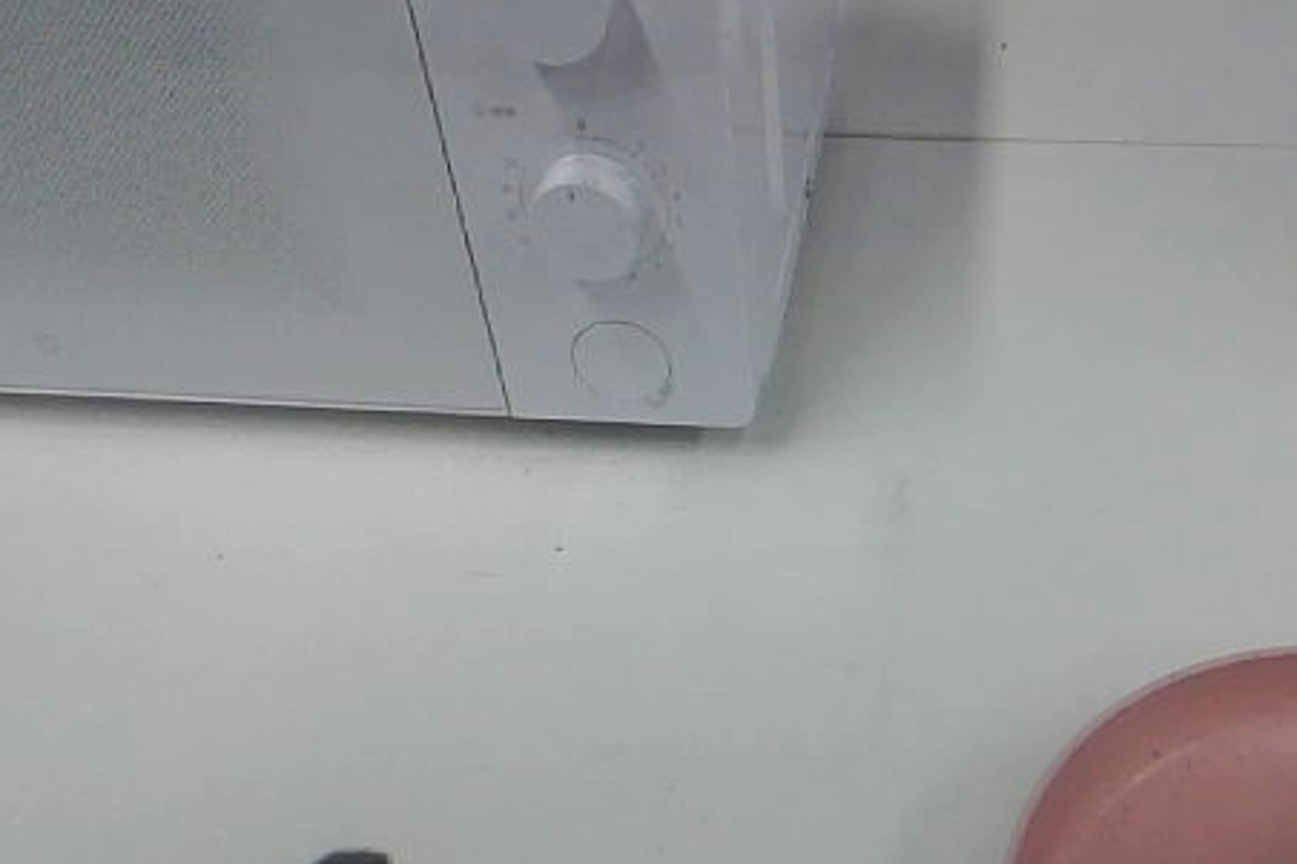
I'm about to grab the round button at column 624, row 365. How wide is it (inches)? Format: JSON

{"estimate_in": 1.3}

Need to know the nearer one: the round button at column 624, row 365 or the pink plate at column 1278, row 756. Format: JSON

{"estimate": "pink plate"}

